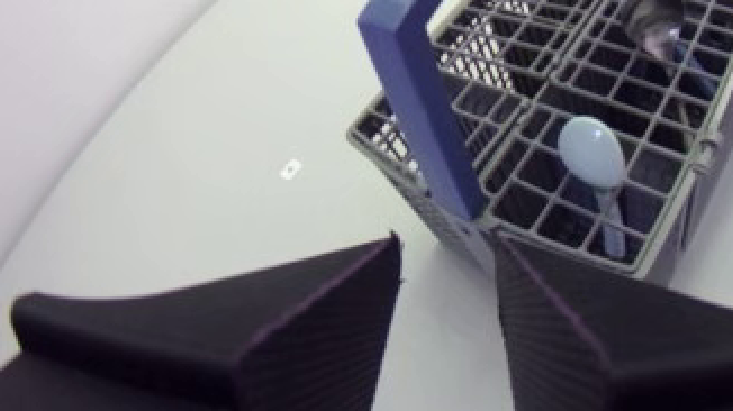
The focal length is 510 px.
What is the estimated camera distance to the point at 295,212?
397 millimetres

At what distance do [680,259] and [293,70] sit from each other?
1.284 ft

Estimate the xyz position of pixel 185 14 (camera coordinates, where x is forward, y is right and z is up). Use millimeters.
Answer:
(671, -272, 261)

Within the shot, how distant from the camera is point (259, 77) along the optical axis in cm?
51.8

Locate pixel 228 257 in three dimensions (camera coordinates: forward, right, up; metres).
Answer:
(0.408, -0.114, -0.045)

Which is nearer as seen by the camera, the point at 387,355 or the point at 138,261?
the point at 387,355

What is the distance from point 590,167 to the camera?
0.492ft

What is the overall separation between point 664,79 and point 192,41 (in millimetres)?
609

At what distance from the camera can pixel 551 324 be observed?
64 millimetres

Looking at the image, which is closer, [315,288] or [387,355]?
[315,288]

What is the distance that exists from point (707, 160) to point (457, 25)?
5.63 inches

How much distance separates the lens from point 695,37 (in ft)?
0.58

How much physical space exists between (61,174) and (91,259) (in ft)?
0.71

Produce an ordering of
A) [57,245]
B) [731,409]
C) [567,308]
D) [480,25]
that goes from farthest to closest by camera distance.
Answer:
[57,245], [480,25], [567,308], [731,409]

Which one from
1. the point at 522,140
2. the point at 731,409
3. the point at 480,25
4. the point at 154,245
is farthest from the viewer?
the point at 154,245

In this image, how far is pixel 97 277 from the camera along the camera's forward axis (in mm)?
481

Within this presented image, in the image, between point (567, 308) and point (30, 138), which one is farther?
point (30, 138)

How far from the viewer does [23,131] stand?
57.9 cm

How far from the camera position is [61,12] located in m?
0.55

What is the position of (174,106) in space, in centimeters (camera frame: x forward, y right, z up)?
(57.2, -23.3, 10.8)

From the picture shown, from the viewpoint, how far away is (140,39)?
64.2 cm

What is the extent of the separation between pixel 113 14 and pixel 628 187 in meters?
0.67

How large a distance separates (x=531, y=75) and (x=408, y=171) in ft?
0.23
